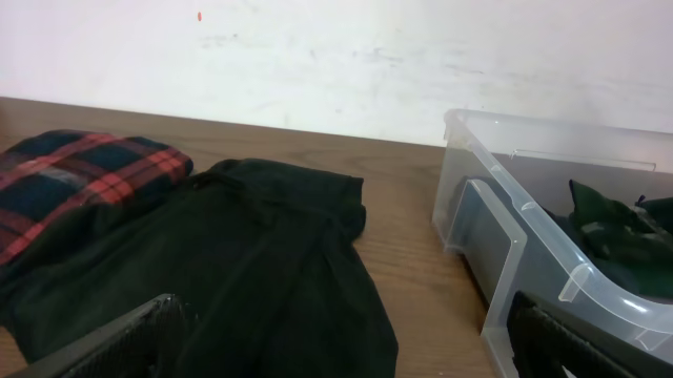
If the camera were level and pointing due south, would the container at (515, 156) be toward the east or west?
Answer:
west
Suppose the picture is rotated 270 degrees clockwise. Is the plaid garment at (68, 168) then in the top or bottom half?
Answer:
bottom
